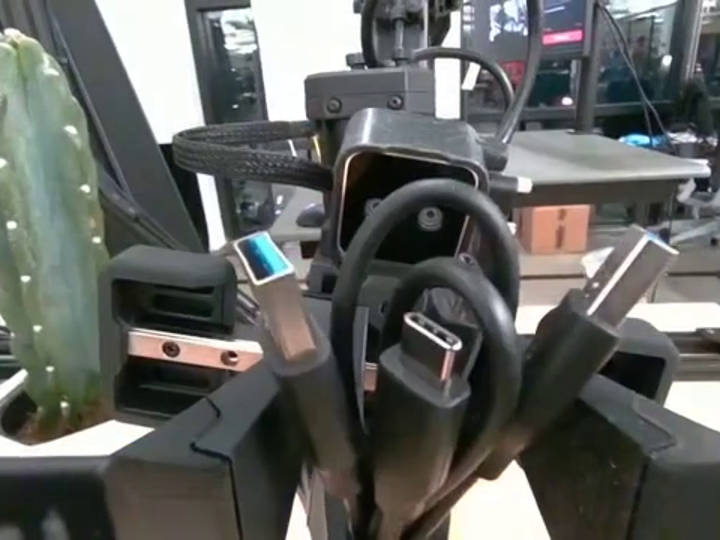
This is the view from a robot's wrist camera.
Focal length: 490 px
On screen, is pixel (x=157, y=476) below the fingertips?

Yes.

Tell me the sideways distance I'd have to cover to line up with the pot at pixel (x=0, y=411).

Left by 246 millimeters.

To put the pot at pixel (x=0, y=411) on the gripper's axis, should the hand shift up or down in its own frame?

Down.

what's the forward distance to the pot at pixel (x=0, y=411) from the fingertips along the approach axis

About 162 millimeters.

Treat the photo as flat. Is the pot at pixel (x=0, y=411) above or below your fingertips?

Below.

